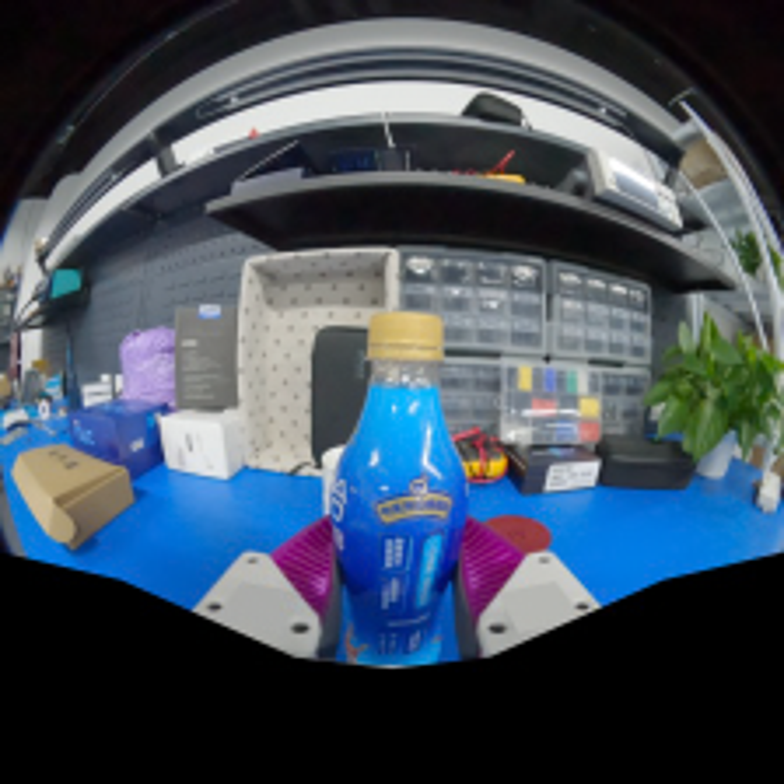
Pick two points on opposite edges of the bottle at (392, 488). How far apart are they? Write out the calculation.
Actual span ≈ 4.7 cm
Endpoints: (334, 488), (467, 488)
Apparent span = 467 - 334 = 133 px
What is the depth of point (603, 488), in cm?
39.6
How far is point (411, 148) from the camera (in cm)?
47.0
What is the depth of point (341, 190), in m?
0.377
